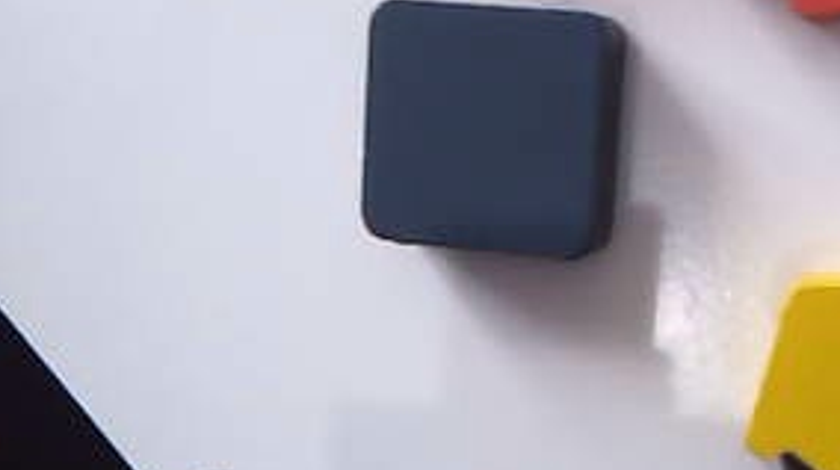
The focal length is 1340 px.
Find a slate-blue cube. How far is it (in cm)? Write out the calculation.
Location: (495, 101)
Edge pixels: (367, 121), (618, 138)
Size in pixels = √((618 - 367)² + (138 - 121)²) = 252 px
Actual size ≈ 3.6 cm
Depth = focal length · actual size / size in pixels = 1340 · 3.6 / 252 = 19.1 cm
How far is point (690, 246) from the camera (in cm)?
19.8
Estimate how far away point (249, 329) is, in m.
0.217
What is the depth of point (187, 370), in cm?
22.0
